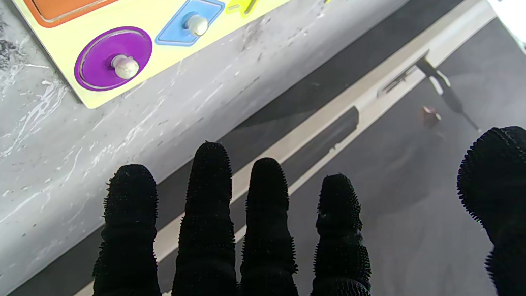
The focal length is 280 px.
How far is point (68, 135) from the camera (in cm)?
19.7
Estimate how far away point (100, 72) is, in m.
0.165
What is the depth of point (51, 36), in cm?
12.5
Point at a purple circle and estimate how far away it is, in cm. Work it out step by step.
Pixel: (123, 40)
Edges: (78, 82), (149, 35)
Size in the image = √((149 − 78)² + (82 − 35)²) = 85 px
Real size ≈ 4.9 cm
Distance = focal length × real size / size in the image = 280 × 4.9 / 85 = 16.1 cm
